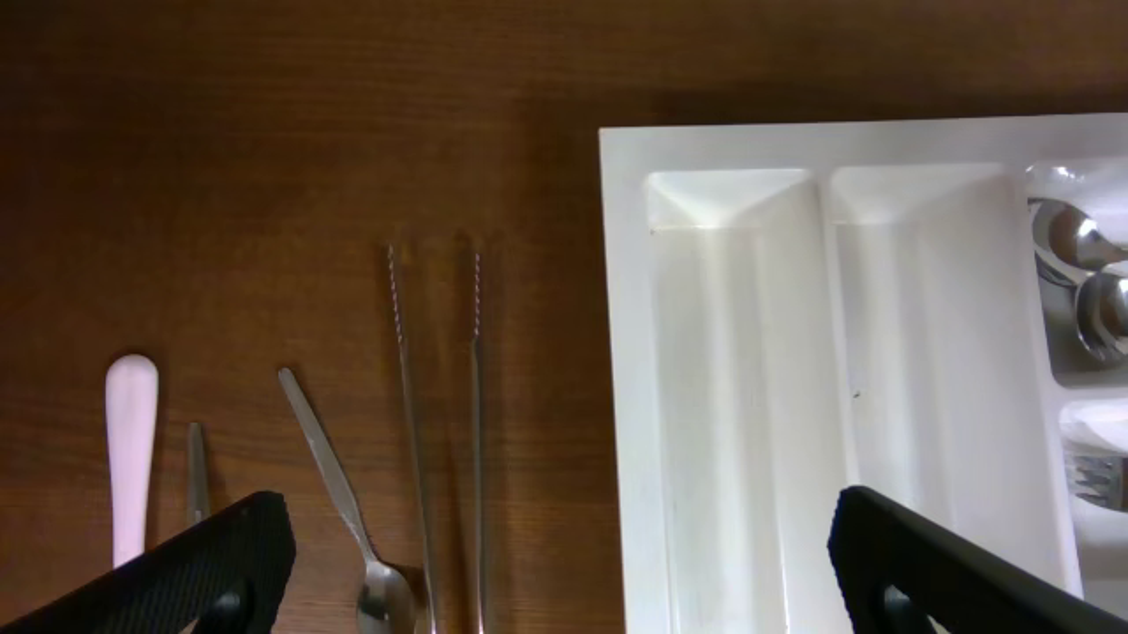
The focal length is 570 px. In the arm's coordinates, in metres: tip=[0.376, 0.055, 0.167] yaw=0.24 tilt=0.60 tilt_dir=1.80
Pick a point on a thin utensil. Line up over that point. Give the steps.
Thin utensil: at (393, 272)
Where the gripper would land: (562, 443)
Gap right in the image ~ -0.081 m
Gap up in the image ~ 0.081 m
Image right, in the arm's axes = (cos(yaw), sin(yaw)) = (cos(0.24), sin(0.24)) = (0.971, 0.238)
Image up, in the arm's axes = (-sin(yaw), cos(yaw)) = (-0.238, 0.971)
Move = gap right * image right + gap up * image up = -0.081 * (0.971, 0.238) + 0.081 * (-0.238, 0.971) = (-0.098, 0.059) m
Goal = tip + move = (0.376, 0.055) + (-0.098, 0.059) = (0.278, 0.114) m
Distance to move = sqrt((-0.098)**2 + 0.059**2) = 0.114 m
Lined up already (within 0.02 m)? 0.114 >= 0.02, so no
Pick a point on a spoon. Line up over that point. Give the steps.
Spoon: at (390, 606)
Where the gripper would land: (562, 443)
Gap right in the image ~ -0.077 m
Gap up in the image ~ -0.073 m
Image right, in the arm's axes = (cos(yaw), sin(yaw)) = (cos(0.24), sin(0.24)) = (0.971, 0.238)
Image up, in the arm's axes = (-sin(yaw), cos(yaw)) = (-0.238, 0.971)
Move = gap right * image right + gap up * image up = -0.077 * (0.971, 0.238) + (-0.073) * (-0.238, 0.971) = (-0.057, -0.089) m
Goal = tip + move = (0.376, 0.055) + (-0.057, -0.089) = (0.319, -0.034) m
Distance to move = sqrt((-0.057)**2 + (-0.089)**2) = 0.106 m
Lined up already (within 0.02 m)? 0.106 >= 0.02, so no
